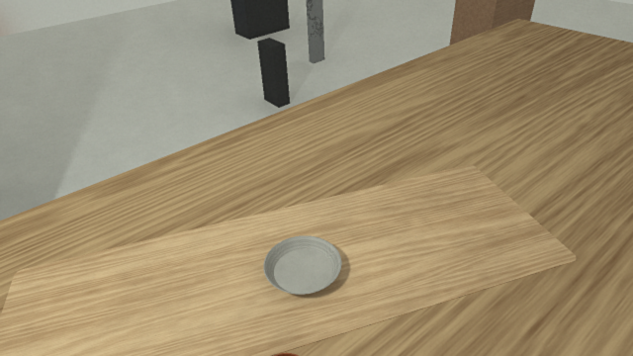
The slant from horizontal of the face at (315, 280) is 0 degrees.
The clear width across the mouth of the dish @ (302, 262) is 9 cm.
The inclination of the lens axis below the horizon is 36 degrees.
